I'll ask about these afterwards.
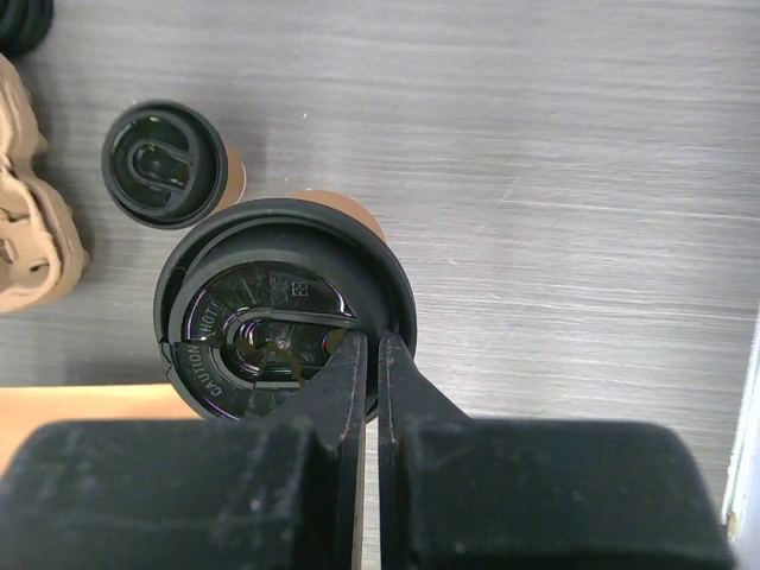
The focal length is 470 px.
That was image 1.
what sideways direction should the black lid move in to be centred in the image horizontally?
Right

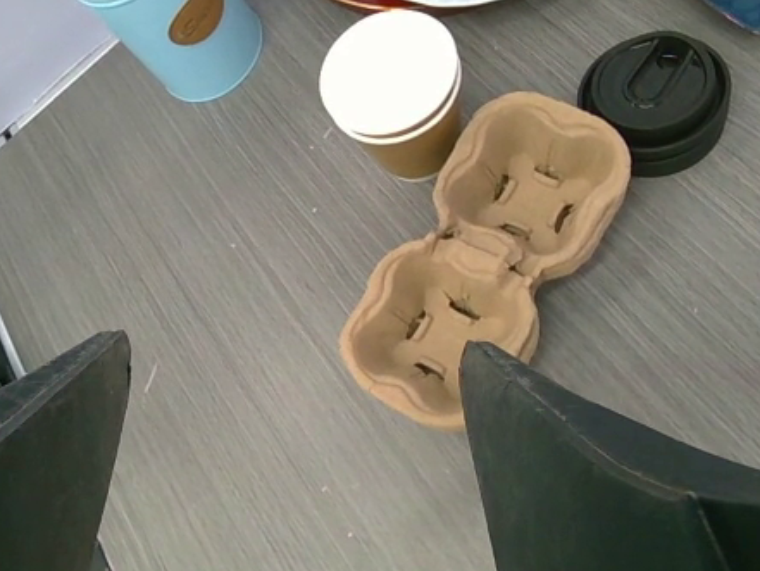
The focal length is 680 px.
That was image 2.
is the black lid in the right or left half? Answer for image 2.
Right

